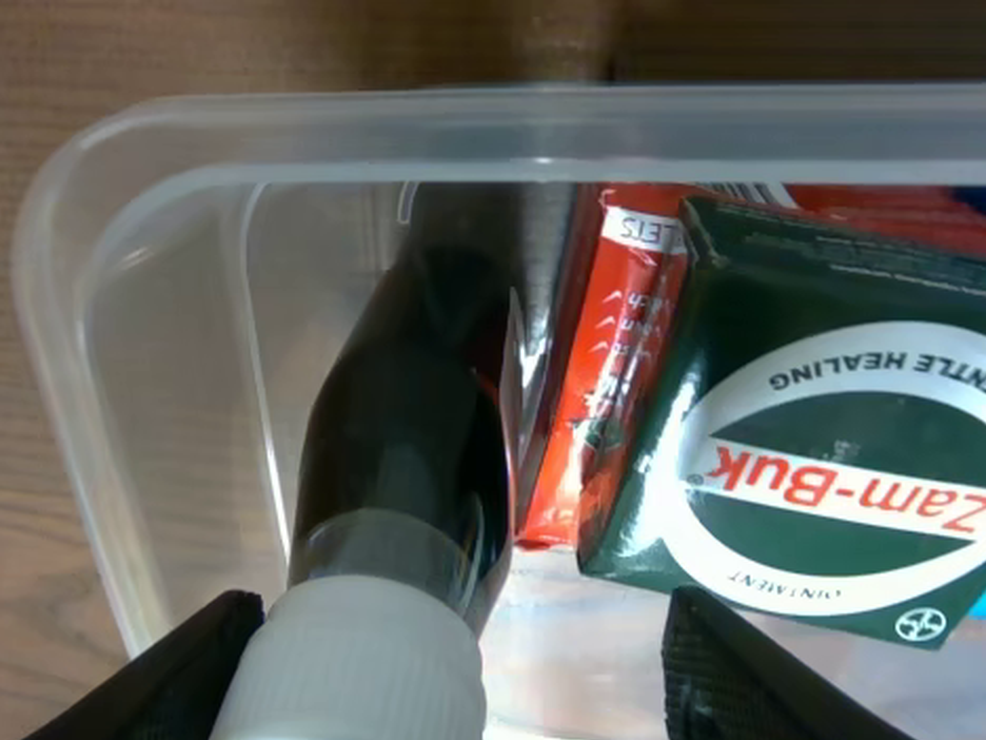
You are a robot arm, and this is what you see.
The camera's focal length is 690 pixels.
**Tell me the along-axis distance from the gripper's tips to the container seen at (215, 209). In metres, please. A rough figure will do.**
0.09 metres

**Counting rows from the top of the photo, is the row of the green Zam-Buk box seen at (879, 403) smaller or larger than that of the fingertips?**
Smaller

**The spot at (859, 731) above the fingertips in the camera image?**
No

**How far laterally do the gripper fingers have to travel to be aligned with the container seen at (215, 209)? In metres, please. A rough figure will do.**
Left 0.05 metres

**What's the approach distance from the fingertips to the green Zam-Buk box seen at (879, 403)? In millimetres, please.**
10 millimetres

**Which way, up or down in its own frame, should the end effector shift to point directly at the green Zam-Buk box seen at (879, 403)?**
Up

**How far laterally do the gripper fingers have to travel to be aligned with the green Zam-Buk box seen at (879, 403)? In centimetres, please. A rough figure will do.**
Right 6 centimetres

